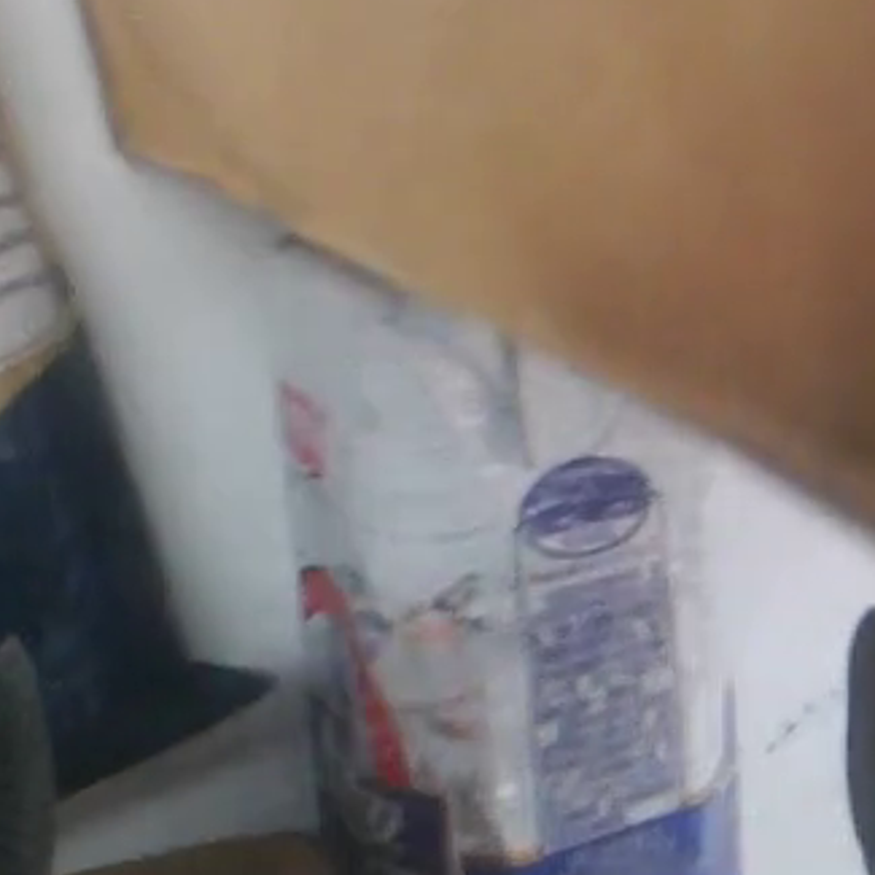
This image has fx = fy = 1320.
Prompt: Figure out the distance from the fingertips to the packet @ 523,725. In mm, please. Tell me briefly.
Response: 27 mm.

